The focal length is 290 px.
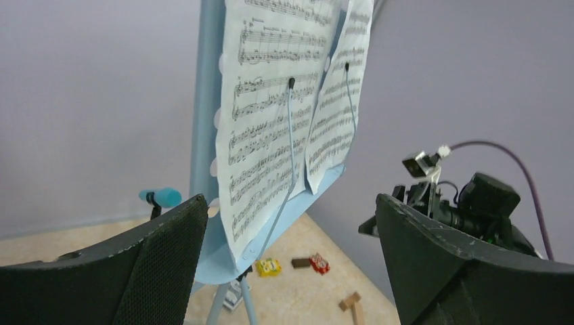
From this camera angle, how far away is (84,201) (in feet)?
2.544

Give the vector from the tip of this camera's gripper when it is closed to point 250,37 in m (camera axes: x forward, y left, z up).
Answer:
(0.074, 0.031, 0.115)

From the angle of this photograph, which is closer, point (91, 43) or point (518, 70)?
point (91, 43)

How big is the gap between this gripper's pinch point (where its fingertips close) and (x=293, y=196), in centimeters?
28.8

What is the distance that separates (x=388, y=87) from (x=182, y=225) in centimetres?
101.5

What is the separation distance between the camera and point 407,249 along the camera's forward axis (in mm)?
109

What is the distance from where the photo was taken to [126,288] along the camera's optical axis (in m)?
0.074

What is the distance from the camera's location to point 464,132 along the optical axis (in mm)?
836

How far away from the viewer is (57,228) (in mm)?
756

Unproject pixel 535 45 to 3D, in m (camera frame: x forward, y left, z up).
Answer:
(0.712, -0.600, 0.288)

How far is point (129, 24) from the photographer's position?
0.639m

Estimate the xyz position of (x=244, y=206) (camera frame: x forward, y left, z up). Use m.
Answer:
(0.300, 0.049, -0.045)

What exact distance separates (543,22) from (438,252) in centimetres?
91.0

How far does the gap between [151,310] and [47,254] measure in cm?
82.6

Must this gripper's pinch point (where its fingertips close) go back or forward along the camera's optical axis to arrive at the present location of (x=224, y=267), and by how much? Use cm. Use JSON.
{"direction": "forward", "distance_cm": 13.4}

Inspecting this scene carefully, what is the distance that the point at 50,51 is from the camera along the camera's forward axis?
581 mm

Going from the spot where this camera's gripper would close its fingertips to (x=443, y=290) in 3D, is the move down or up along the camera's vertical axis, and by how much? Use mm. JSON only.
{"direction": "down", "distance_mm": 18}

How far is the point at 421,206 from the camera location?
454 mm

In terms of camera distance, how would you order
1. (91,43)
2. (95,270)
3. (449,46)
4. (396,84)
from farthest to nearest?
(396,84) → (449,46) → (91,43) → (95,270)

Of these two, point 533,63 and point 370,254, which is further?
point 370,254

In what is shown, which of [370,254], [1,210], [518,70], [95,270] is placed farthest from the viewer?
[370,254]

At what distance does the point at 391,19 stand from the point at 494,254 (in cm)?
109.7

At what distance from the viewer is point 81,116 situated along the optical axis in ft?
2.202

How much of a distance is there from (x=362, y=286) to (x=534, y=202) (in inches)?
21.41

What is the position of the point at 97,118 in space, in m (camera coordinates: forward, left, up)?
(0.696, 0.468, 0.105)

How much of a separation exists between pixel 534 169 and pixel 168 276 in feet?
2.937

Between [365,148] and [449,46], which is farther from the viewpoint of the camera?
[365,148]
